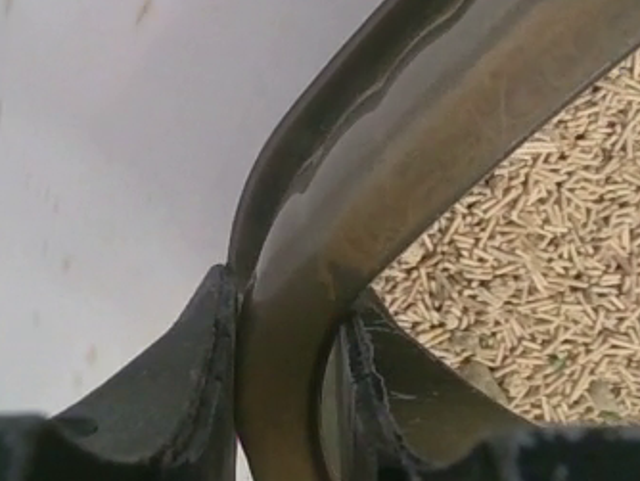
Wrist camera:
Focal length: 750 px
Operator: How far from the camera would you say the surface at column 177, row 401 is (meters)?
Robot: 0.083 m.
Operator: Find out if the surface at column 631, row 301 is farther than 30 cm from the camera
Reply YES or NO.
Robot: NO.
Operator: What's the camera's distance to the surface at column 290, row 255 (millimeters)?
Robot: 114 mm.
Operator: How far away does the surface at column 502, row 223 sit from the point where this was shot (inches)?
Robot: 7.6 in.
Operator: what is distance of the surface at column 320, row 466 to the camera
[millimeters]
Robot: 127 mm.
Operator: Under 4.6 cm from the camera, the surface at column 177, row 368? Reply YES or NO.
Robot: NO.
